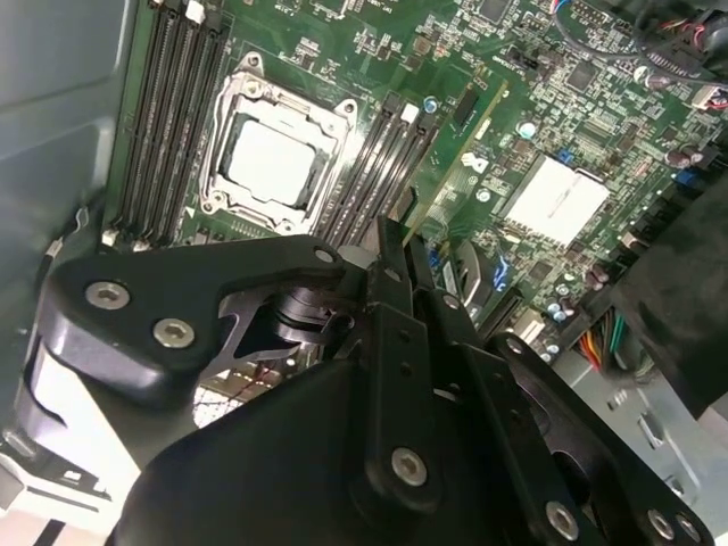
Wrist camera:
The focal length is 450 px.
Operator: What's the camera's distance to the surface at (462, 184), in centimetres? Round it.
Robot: I'd estimate 27 cm.
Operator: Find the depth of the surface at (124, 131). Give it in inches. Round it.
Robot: That's 10 in.
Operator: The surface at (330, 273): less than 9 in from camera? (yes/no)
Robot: yes
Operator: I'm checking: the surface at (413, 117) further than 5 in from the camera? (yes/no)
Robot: yes
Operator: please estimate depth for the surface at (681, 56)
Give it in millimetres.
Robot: 221 mm.
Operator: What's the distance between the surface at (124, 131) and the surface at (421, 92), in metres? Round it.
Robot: Around 0.17 m.
